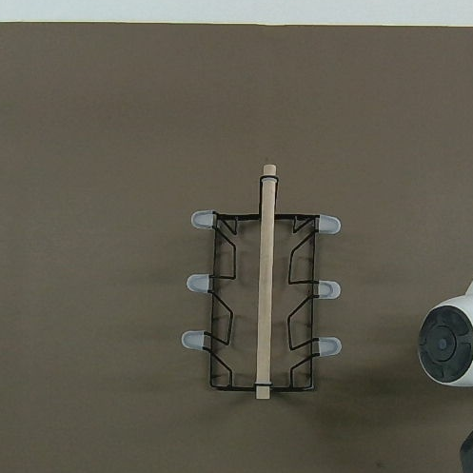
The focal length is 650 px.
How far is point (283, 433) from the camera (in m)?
0.839
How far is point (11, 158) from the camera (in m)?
0.879
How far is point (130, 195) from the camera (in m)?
0.877
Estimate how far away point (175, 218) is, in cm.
87.1
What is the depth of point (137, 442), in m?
0.839
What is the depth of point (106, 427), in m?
0.841
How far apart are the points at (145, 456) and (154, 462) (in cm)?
1.4
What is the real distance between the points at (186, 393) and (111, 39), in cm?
49.2
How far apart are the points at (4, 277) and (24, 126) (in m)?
0.209
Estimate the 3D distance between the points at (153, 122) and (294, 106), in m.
0.193
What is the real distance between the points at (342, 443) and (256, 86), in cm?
49.2
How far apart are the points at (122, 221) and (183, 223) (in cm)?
8.3
